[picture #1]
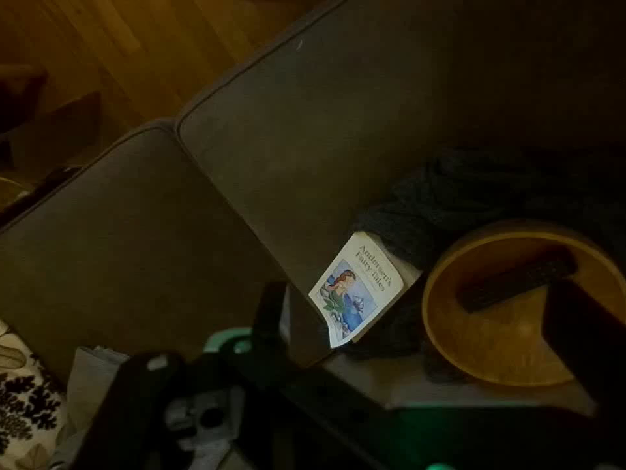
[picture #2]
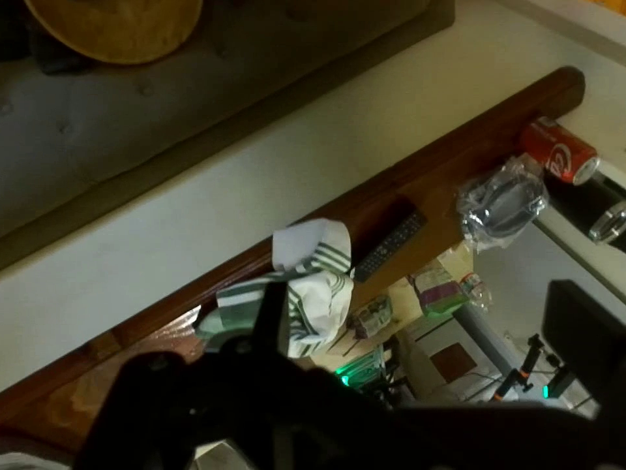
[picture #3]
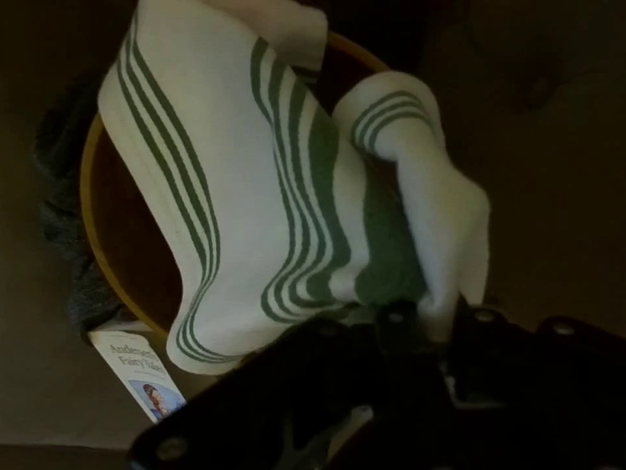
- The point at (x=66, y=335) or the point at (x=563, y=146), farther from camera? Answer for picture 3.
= point at (x=66, y=335)
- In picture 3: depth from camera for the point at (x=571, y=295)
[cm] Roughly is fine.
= 31
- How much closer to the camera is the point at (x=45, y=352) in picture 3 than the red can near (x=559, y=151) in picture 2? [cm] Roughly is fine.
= 18
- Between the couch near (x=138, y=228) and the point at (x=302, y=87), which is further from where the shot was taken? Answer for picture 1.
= couch near (x=138, y=228)
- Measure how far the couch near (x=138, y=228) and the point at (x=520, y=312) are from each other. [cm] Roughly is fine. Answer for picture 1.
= 68
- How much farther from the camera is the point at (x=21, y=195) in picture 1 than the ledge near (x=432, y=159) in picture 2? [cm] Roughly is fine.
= 22
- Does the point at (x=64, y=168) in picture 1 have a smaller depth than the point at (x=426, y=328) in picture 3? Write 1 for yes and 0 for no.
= 0
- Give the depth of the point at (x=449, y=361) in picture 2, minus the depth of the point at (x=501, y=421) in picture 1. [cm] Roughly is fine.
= 291
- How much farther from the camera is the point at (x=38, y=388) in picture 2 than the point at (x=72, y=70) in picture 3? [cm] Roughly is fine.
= 19
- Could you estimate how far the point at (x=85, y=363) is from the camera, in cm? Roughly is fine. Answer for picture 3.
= 57
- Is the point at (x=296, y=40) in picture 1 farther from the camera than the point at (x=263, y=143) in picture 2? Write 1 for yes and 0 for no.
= 0
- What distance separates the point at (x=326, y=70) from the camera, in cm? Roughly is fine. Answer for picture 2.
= 101
